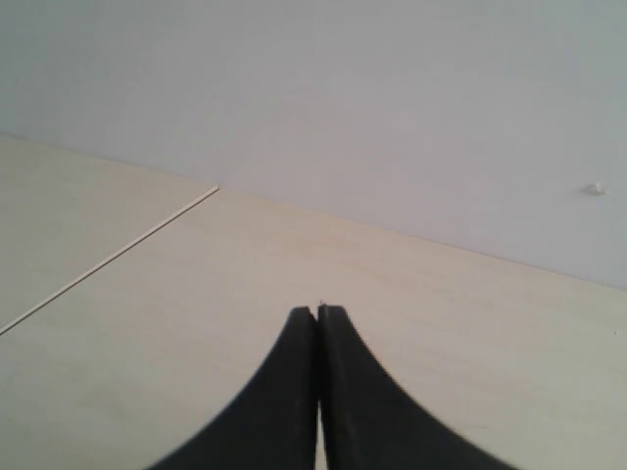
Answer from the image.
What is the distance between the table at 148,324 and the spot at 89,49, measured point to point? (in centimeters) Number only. 44.2
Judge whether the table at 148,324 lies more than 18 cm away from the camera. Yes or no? Yes
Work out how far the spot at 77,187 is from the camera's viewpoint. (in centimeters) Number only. 67.5
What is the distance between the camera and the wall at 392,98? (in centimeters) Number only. 59.2
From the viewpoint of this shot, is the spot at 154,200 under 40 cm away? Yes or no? No
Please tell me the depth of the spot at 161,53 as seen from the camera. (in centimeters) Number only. 65.2
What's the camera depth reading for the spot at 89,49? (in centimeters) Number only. 68.1
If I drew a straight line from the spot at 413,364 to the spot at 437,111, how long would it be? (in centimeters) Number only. 30.5
